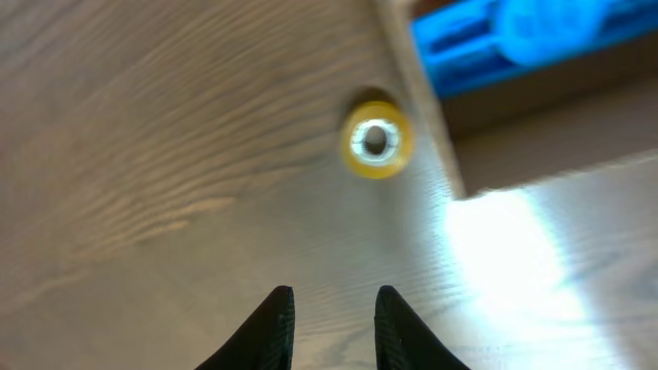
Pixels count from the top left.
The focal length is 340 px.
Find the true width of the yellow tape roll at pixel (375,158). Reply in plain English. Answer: Roughly 54 mm.
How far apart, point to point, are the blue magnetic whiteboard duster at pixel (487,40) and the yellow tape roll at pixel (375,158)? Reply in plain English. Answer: They're about 106 mm apart.
